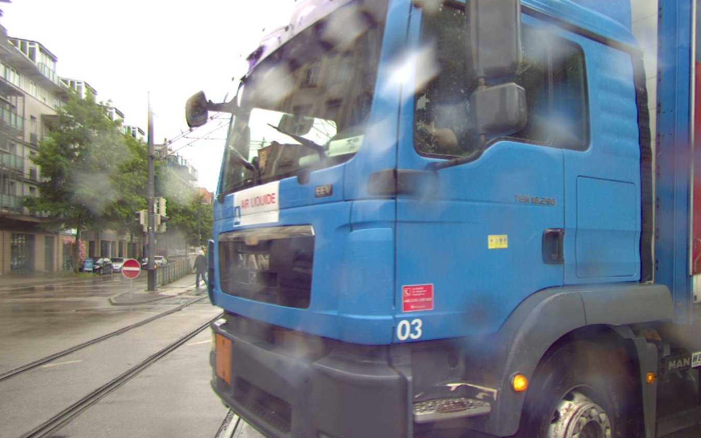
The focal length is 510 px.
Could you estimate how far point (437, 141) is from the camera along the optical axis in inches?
88.4

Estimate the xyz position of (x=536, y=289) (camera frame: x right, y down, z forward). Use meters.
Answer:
(0.96, 0.35, 2.62)

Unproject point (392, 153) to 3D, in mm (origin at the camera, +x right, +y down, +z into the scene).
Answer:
(183, -271, 2234)

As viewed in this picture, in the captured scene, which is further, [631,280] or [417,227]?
[631,280]

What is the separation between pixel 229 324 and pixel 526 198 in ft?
7.08

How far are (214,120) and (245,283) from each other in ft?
4.60

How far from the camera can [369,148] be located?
2.24 meters

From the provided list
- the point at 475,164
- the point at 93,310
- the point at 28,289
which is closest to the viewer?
the point at 475,164

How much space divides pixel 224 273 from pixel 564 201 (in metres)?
2.24

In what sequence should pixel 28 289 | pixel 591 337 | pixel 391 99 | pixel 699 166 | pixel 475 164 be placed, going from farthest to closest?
pixel 28 289 > pixel 699 166 > pixel 591 337 > pixel 475 164 > pixel 391 99

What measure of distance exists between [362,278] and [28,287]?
4679 cm

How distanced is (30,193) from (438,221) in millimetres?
41045

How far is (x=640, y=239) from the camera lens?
3.17 meters

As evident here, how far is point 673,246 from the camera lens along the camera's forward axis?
3.32 metres

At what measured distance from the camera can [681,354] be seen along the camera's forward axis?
343 centimetres

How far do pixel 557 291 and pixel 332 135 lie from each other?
1.44 m

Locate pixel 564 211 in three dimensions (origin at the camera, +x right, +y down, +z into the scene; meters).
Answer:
(1.15, -0.04, 2.76)

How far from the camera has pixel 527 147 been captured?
106 inches

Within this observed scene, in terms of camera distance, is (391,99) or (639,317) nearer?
(391,99)

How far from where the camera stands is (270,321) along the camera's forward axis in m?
2.91

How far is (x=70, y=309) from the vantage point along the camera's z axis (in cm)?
1503

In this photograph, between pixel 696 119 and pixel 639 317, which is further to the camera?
pixel 696 119

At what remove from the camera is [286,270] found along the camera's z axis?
8.91ft
